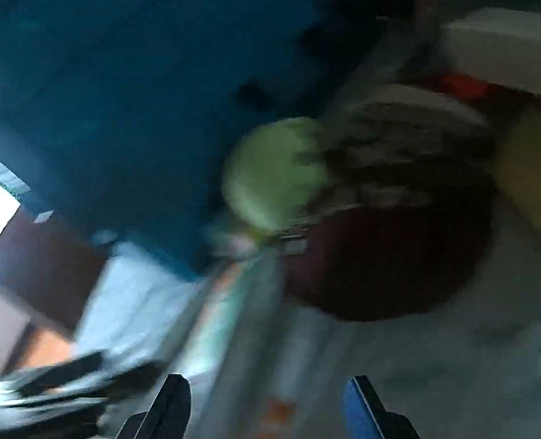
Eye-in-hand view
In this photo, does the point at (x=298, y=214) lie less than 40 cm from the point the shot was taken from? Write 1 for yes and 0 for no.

1

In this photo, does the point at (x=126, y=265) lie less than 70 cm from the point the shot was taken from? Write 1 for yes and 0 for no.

1

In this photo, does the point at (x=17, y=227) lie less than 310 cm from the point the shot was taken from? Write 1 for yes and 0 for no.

1

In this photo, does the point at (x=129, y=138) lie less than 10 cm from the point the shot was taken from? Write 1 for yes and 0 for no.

0

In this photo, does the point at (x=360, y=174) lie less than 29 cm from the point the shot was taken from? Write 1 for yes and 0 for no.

1

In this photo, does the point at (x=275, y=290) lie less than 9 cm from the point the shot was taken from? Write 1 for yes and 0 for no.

0

